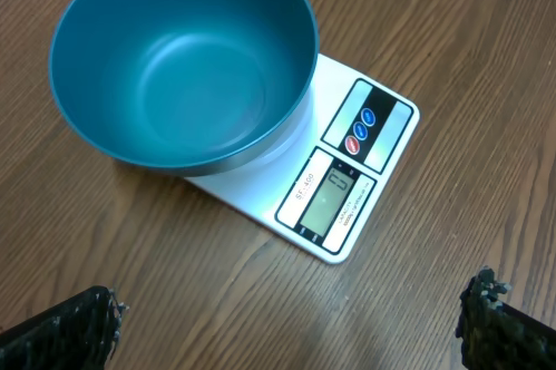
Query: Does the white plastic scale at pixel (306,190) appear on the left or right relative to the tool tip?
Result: Relative to the gripper, the white plastic scale at pixel (306,190) is on the right.
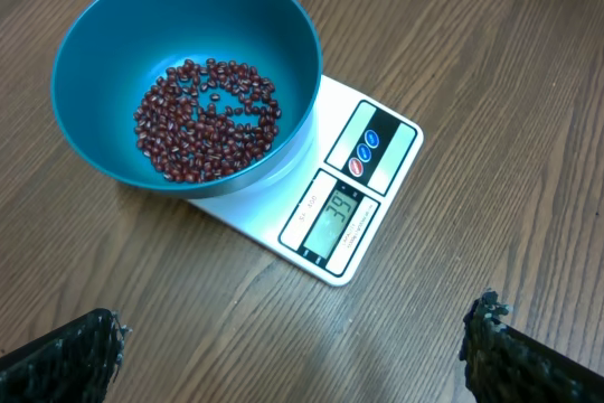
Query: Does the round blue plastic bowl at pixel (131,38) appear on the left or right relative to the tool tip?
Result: Relative to the gripper, the round blue plastic bowl at pixel (131,38) is on the left.
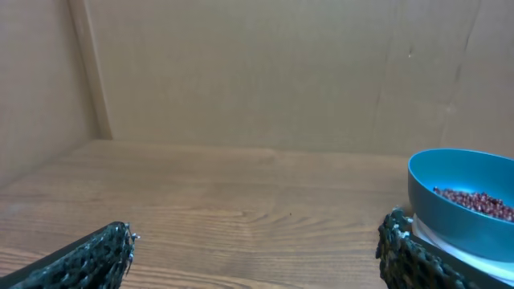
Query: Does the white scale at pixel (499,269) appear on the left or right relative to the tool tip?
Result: Relative to the gripper, the white scale at pixel (499,269) is on the right.
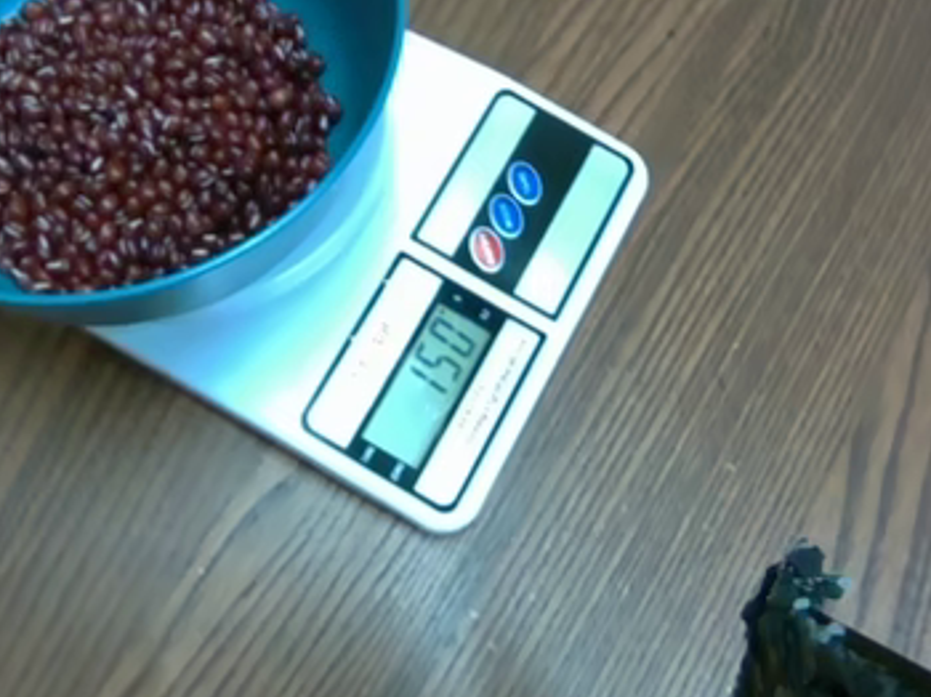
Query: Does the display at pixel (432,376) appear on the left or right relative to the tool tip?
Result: Relative to the gripper, the display at pixel (432,376) is on the right.
